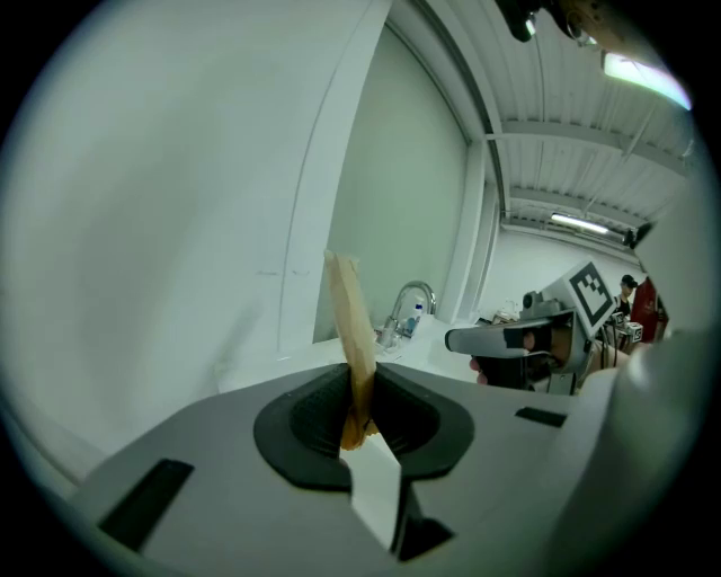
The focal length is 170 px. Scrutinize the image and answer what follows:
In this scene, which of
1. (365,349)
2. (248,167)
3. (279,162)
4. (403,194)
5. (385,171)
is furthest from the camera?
(403,194)

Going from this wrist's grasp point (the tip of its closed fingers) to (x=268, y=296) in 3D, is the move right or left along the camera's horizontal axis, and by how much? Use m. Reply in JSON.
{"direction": "left", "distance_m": 0.193}

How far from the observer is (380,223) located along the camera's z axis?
70.7 centimetres

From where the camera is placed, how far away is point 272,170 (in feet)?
0.843

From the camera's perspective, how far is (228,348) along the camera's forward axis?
0.281m

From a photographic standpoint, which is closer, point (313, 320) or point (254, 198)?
point (254, 198)

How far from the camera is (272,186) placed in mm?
267

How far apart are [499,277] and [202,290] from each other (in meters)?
5.064

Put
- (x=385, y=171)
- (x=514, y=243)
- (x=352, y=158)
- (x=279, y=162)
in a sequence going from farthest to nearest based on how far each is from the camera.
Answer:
(x=514, y=243), (x=385, y=171), (x=352, y=158), (x=279, y=162)

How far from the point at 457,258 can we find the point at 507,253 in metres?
3.398

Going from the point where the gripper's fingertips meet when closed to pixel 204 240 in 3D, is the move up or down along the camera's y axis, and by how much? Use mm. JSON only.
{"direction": "up", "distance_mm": 127}

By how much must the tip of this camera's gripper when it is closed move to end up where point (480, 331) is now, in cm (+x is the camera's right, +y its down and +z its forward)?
(10.8, -0.8, 3.0)

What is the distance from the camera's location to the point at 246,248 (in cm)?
26.9

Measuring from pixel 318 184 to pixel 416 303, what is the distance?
1.785 feet

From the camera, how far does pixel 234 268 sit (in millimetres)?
264

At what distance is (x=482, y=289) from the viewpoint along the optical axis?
283.5 cm

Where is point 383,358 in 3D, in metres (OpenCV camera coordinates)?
(0.073, 0.227, 0.495)

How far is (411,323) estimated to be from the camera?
648mm

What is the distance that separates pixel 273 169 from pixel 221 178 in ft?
0.308

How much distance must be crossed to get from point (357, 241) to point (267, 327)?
1.459 ft

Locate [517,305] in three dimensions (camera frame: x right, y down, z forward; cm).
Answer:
(394.8, 52.2, 333.3)

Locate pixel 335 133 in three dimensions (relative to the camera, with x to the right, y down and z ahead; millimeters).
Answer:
(-56, -346, 309)

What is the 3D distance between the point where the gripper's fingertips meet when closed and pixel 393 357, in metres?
0.457

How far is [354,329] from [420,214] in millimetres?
1016

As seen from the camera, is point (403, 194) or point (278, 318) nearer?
point (278, 318)

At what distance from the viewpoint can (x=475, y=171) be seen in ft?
4.671

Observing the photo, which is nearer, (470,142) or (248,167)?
(248,167)
